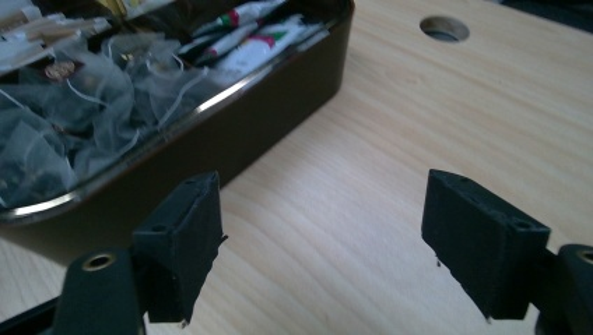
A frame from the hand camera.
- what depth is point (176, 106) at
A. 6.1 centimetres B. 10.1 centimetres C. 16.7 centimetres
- C
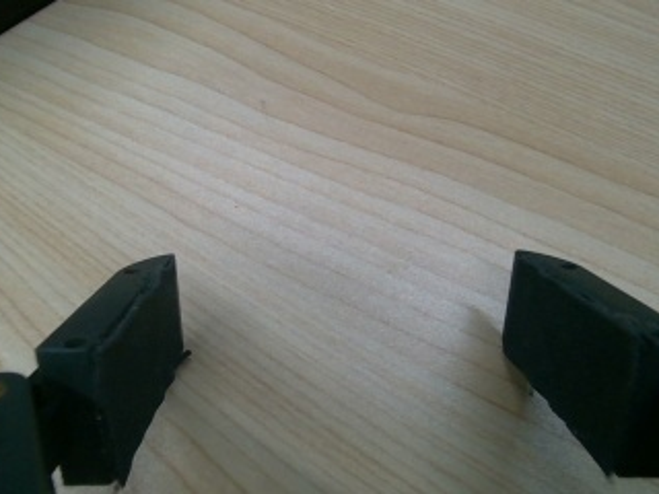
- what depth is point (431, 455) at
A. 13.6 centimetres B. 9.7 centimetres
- B
